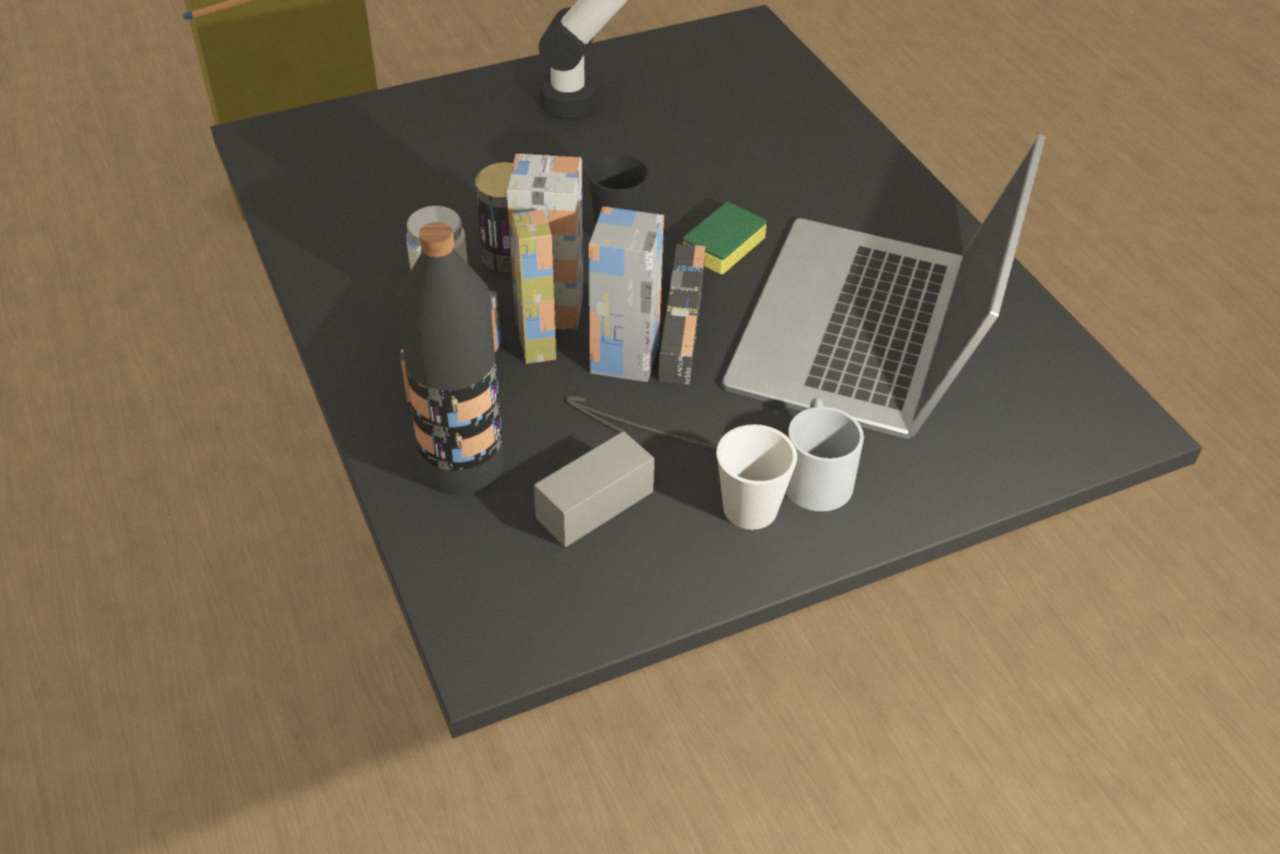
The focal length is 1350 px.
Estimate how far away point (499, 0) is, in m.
3.638
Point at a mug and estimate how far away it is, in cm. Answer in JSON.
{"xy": [825, 441], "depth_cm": 143.0}
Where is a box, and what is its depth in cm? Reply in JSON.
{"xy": [625, 293], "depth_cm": 143.9}
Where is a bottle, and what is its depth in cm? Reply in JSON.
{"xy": [450, 367], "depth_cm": 127.4}
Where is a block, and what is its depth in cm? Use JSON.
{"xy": [594, 488], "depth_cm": 134.7}
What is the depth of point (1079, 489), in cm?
143.0
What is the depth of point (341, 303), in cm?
161.0
